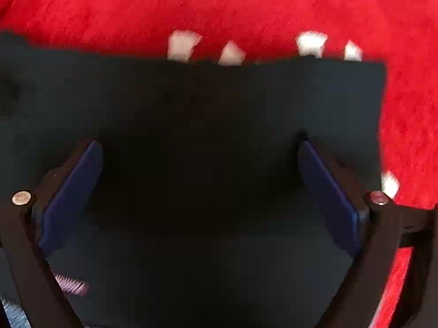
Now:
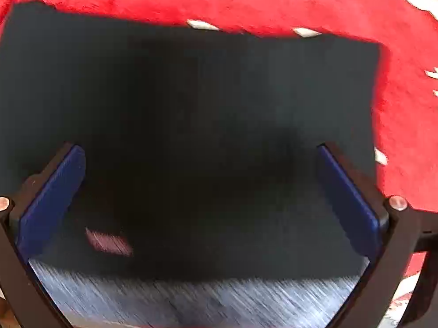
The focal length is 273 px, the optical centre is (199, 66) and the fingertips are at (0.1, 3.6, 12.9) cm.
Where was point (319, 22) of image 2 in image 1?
[326, 23]
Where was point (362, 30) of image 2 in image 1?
[377, 31]
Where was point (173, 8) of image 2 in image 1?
[156, 19]
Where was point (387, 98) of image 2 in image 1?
[404, 114]
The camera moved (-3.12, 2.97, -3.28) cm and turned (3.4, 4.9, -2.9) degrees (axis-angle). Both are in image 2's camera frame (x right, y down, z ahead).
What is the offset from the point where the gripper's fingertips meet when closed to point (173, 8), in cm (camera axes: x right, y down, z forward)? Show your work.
Same point in image 1: (156, 19)
Lens distortion: small
Corrected for the turn = (156, 19) rotated by (-3.4, -4.9, 2.9) degrees = (134, 32)
Shift in x = 134 - 173 = -39 px
Pixels from centre = 134 - 199 = -65 px
Depth = (focal length * move right - pixels from centre * move ahead) / shift = (273 * (-3.12) - (-65) * (-3.28)) / (-39) = (-851.76 - 213.2) / (-39) = -1064.96 / (-39) = 27.3 cm
Right of the camera ≈ -2.7 cm
Down from the camera ≈ -5.9 cm
Offset = (right, down, depth) - fingertips = (-2.7, -5.9, 27.3) - (0.1, 3.6, 12.9) = (-2.8, -9.5, 14.4) cm
Between the fingers? no
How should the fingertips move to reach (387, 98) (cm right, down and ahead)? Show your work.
Same point in image 1: (404, 114)
Lens distortion: too large to triangulate
Estimated depth ≈ 23.0 cm
Right of the camera ≈ 19.3 cm
Down from the camera ≈ 3.3 cm
Offset = (right, down, depth) - fingertips = (19.3, 3.3, 23.0) - (0.1, 3.6, 12.9) = (19.2, -0.3, 10.1) cm
Between the fingers? no
